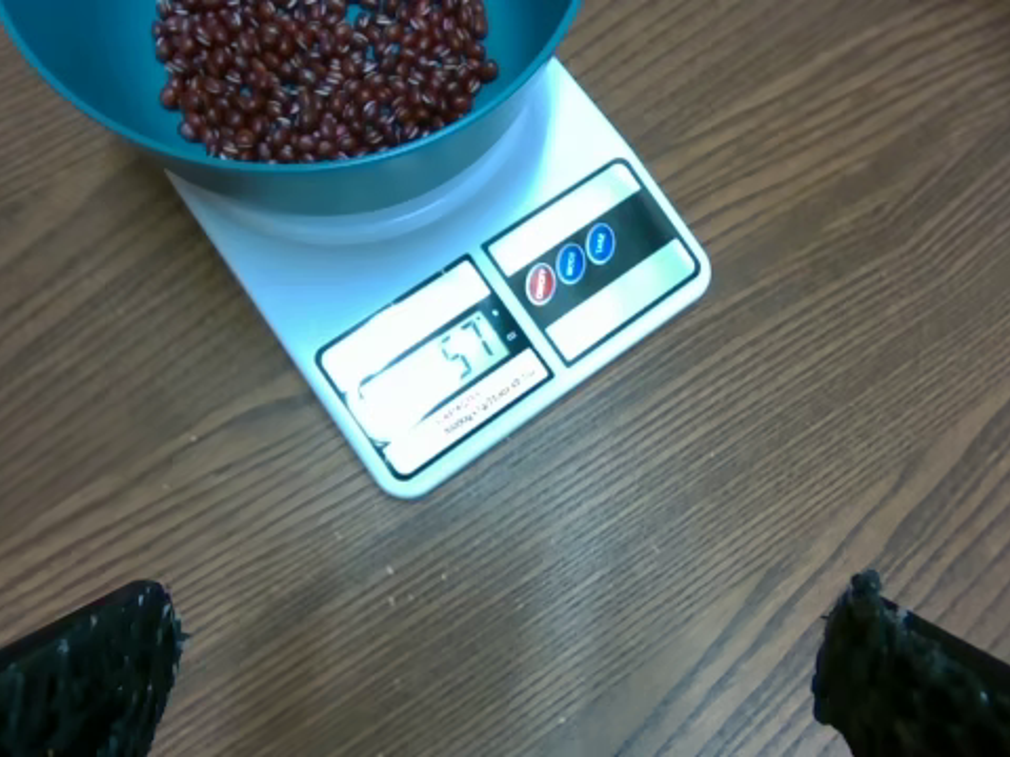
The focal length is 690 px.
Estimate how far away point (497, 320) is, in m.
0.251
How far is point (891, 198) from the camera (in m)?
0.296
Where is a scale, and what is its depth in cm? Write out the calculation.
Location: (455, 301)
Endpoints: (284, 345), (609, 123)
Apparent size = √((609 − 284)² + (345 − 123)²) = 394 px
Actual size ≈ 15.1 cm
Distance from the camera = focal length × actual size ÷ apparent size = 690 × 15.1 ÷ 394 = 26.4 cm
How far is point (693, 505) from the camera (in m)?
0.260
